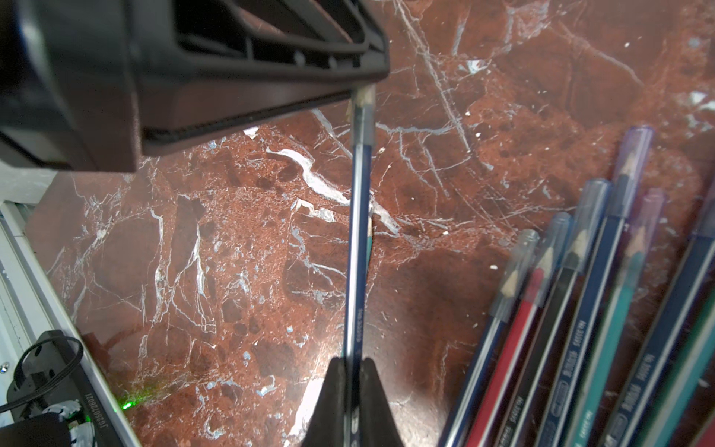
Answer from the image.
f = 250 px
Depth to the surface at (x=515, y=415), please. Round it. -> The depth is 12 centimetres.
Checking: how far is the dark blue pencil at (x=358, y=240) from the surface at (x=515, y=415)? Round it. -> roughly 11 centimetres
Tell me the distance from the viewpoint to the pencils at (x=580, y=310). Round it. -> 12 centimetres, roughly.
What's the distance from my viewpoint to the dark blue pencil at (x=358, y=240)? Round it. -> The dark blue pencil at (x=358, y=240) sits about 9 centimetres away.
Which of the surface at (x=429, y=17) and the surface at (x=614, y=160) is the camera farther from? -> I think the surface at (x=429, y=17).
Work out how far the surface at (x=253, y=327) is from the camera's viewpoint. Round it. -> 18 centimetres from the camera.
